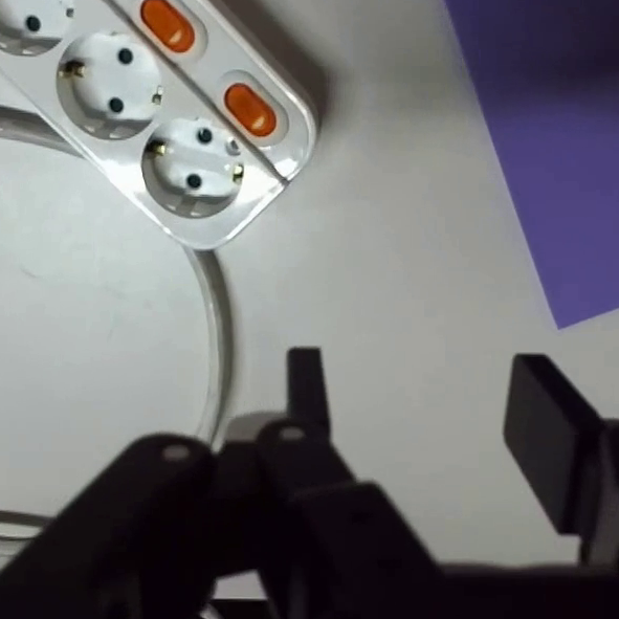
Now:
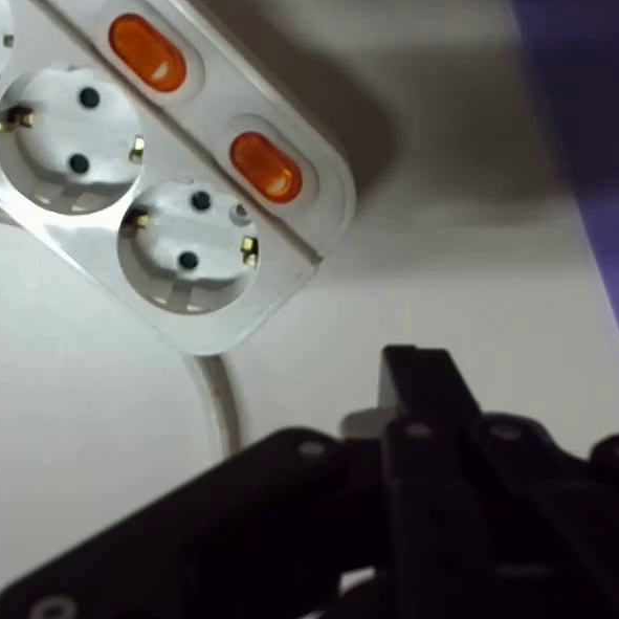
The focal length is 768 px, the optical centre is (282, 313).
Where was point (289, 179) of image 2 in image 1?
[267, 120]
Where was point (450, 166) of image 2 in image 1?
[394, 116]
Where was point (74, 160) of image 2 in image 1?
[113, 102]
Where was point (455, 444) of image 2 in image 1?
on the gripper
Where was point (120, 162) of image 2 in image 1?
[146, 104]
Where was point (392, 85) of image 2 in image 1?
[350, 53]
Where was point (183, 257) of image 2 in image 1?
[190, 178]
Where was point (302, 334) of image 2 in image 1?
[281, 244]
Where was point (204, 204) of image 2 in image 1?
[207, 138]
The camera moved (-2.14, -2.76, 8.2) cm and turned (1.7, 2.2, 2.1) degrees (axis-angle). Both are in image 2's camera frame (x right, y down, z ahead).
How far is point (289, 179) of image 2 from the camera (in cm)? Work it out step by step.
Same point in image 1: (267, 120)
Lens distortion: small
Without the rotation = (267, 120) rotated by (-1.7, -2.2, -2.1) degrees = (231, 145)
Disparity in x = 231 - 289 = -58 px
Pixels from centre = 231 - 282 = -51 px
Depth = (focal length · move right - pixels from centre · move ahead) / disparity = (768 · (-2.14) - (-51) · 8.2) / (-58) = (-1643.52 - (-418.2)) / (-58) = -1225.32 / (-58) = 21.1 cm
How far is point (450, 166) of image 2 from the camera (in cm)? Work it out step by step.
Same point in image 1: (394, 116)
Lens distortion: small
Without the rotation = (394, 116) rotated by (-1.7, -2.2, -2.1) degrees = (357, 138)
Disparity in x = 357 - 450 = -93 px
Pixels from centre = 357 - 282 = 75 px
Depth = (focal length · move right - pixels from centre · move ahead) / disparity = (768 · (-2.14) - 75 · 8.2) / (-93) = (-1643.52 - 615) / (-93) = -2258.52 / (-93) = 24.3 cm
